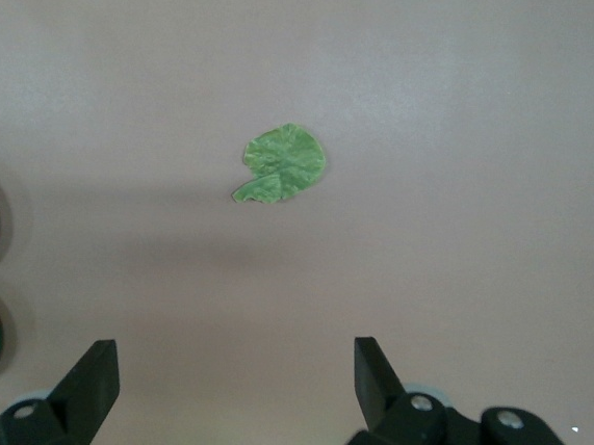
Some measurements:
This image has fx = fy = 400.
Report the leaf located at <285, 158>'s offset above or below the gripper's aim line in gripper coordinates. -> up 0.066 m
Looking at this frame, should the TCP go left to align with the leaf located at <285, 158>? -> no
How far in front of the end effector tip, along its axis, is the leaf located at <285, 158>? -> 0.441 m
